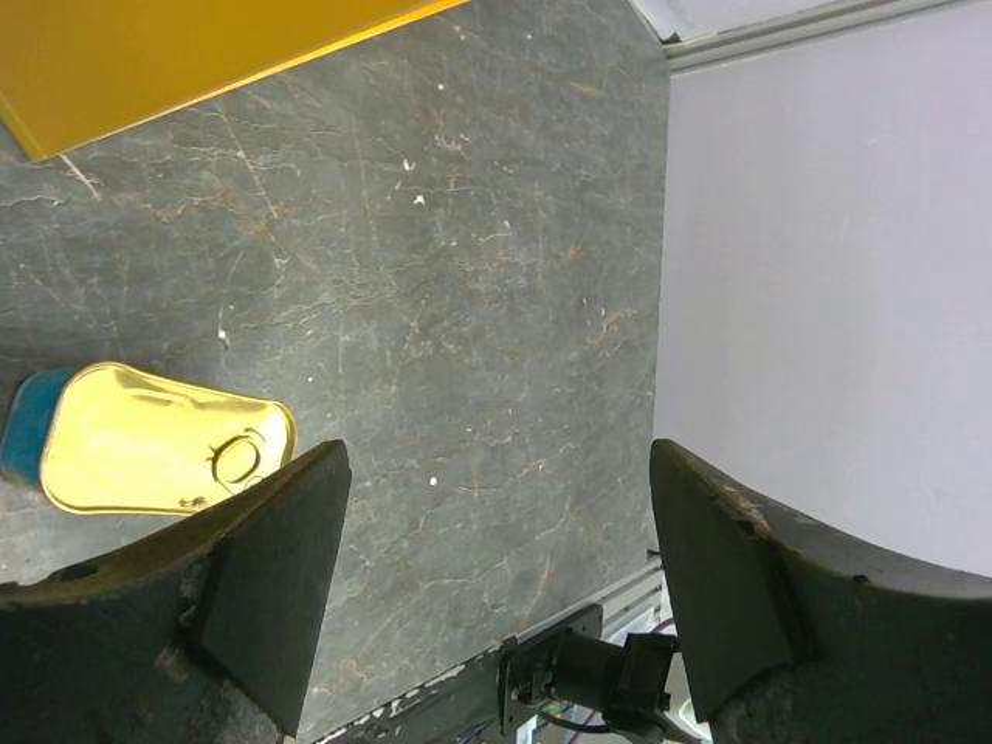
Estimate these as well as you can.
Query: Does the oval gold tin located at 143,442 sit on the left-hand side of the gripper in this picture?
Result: Yes.
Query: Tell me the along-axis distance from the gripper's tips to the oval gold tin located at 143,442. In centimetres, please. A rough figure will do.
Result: The oval gold tin located at 143,442 is 5 cm ahead.
